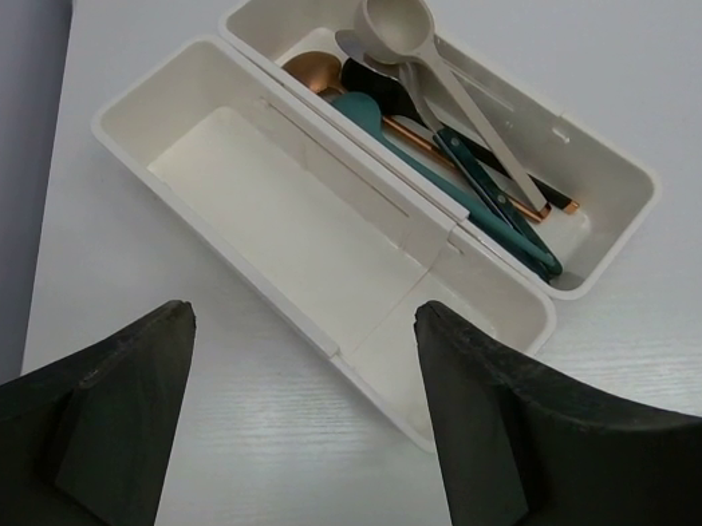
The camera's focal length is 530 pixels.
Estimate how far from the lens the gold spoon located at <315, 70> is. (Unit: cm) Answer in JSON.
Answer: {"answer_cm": 36.2}
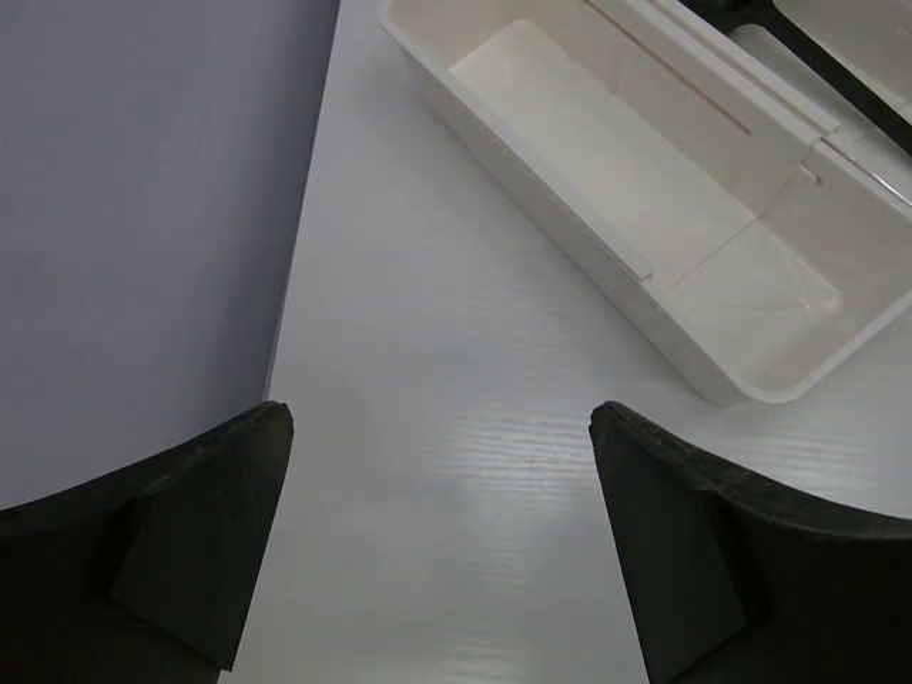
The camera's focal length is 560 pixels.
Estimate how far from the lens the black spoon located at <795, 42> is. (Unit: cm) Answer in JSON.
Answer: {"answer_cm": 27.9}
